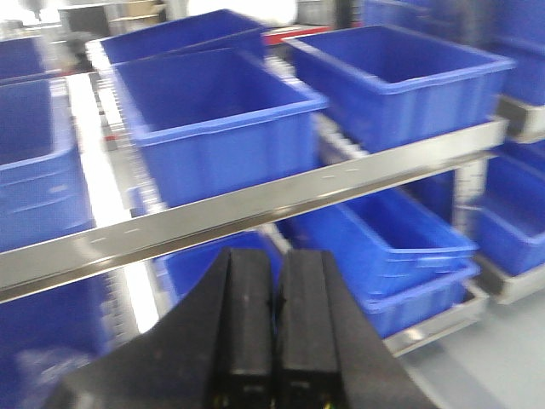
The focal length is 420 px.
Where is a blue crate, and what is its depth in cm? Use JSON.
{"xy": [218, 127], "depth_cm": 71.3}
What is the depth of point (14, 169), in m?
0.599
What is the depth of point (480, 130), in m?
1.011
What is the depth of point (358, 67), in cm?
126.0
